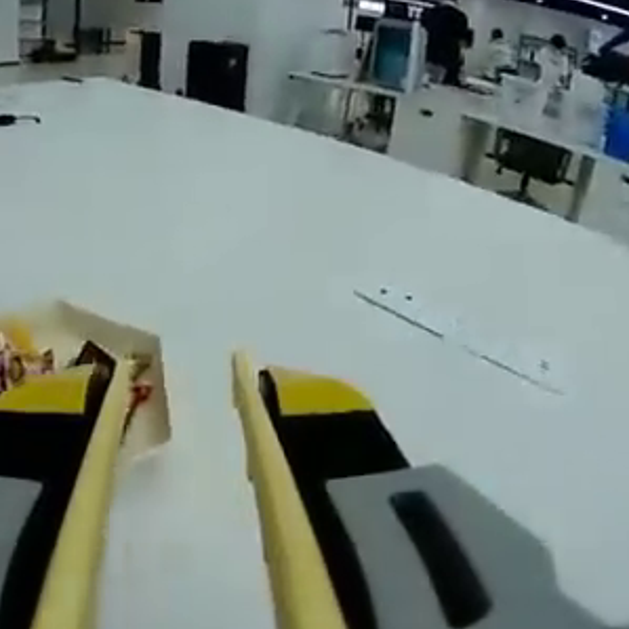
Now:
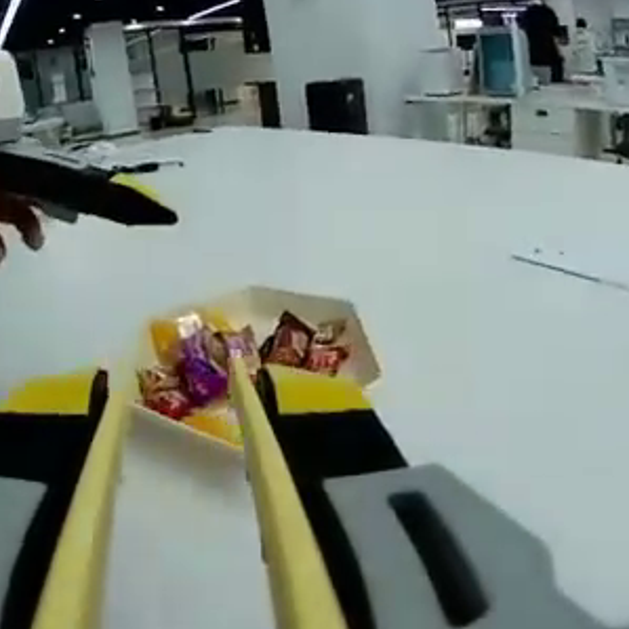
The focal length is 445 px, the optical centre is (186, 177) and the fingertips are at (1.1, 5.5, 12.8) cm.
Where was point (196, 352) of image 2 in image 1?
out of view
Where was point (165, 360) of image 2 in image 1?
out of view
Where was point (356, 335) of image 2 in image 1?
[157, 378]
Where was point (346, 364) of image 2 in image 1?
[144, 409]
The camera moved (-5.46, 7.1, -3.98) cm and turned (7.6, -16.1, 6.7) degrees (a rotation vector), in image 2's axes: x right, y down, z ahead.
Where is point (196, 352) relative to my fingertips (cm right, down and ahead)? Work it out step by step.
Match in image 1: out of view, so can't triangulate
Depth ~ 34.3 cm
Right of the camera ~ 0.8 cm
Down from the camera ~ 14.3 cm
From the fingertips = (right, down, depth) - fingertips = (0.8, 14.3, 34.3) - (1.1, 5.5, 12.8) = (-0.3, 8.8, 21.5) cm
Is that point where the fingertips would close? no
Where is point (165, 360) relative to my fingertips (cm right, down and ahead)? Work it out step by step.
Match in image 1: out of view, so can't triangulate
Depth ~ 36.6 cm
Right of the camera ~ -1.9 cm
Down from the camera ~ 16.1 cm
From the fingertips = (right, down, depth) - fingertips = (-1.9, 16.1, 36.6) - (1.1, 5.5, 12.8) = (-3.0, 10.6, 23.8) cm
Is that point where the fingertips would close? no
